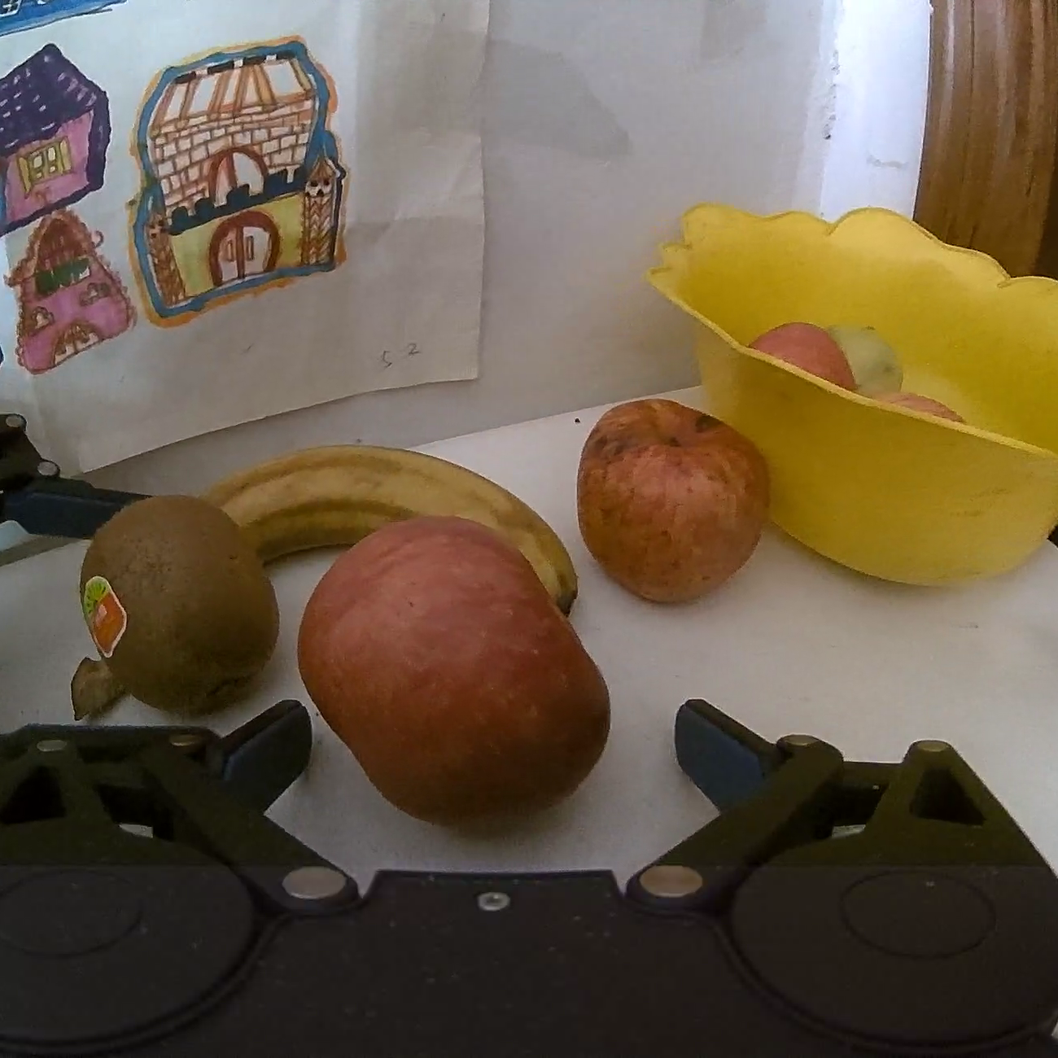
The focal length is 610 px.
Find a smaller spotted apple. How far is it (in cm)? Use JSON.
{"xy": [669, 501], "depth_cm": 16.5}
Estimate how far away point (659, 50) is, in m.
0.196
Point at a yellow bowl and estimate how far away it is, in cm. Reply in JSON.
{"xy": [894, 505], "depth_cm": 15.3}
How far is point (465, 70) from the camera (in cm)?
17.8
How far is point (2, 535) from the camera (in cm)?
20.1
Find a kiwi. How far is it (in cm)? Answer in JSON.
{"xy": [182, 602], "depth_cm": 13.8}
